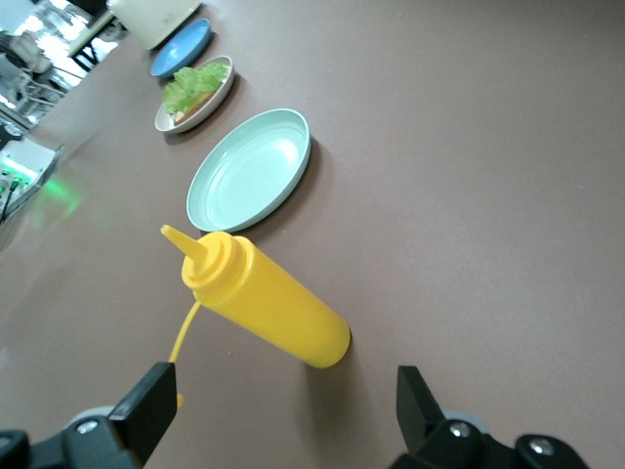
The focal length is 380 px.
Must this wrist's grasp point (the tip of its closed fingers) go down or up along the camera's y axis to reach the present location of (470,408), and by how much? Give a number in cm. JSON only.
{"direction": "down", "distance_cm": 5.1}

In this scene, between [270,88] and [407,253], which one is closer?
[407,253]

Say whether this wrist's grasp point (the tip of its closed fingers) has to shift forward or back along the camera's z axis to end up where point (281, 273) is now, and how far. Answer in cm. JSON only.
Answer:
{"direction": "forward", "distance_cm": 7.7}

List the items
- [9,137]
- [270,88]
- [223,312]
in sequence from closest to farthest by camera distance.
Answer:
[223,312]
[270,88]
[9,137]

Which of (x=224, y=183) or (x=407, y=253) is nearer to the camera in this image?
(x=407, y=253)

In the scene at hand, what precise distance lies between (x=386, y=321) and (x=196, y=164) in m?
0.45

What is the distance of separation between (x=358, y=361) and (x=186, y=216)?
0.36m

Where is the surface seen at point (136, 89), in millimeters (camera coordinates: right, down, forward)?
(-505, -414, 1059)

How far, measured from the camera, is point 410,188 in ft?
1.18

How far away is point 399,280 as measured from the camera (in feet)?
1.03

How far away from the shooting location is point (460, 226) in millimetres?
312

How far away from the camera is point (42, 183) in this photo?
3.453 feet

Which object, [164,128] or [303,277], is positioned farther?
[164,128]

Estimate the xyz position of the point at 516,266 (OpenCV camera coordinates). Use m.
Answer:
(0.146, 0.022, 0.272)

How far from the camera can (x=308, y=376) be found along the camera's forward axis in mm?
312

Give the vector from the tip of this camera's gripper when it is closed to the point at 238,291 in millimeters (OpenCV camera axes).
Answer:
(-32, -29, 47)

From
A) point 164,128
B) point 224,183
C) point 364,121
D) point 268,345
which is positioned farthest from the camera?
point 164,128

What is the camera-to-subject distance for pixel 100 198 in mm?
764

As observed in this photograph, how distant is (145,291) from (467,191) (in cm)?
41.4

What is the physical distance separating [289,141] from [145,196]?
309 mm

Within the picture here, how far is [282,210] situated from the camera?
0.44 metres

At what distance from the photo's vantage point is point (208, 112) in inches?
26.88

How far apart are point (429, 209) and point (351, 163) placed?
0.396 feet

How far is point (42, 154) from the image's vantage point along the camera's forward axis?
3.596 ft

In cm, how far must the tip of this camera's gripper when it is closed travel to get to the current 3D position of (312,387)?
15.5

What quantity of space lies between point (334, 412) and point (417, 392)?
7.13 inches

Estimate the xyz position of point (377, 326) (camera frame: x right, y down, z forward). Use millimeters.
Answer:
(50, 73, 303)
